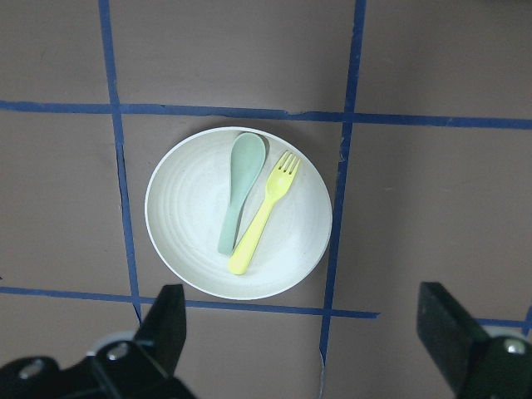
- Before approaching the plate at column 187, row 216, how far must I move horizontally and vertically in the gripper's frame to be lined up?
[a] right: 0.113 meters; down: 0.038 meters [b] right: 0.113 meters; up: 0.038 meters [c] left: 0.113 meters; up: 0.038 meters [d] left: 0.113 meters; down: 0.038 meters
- d
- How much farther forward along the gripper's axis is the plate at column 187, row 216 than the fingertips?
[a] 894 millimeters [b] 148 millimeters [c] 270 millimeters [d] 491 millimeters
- c
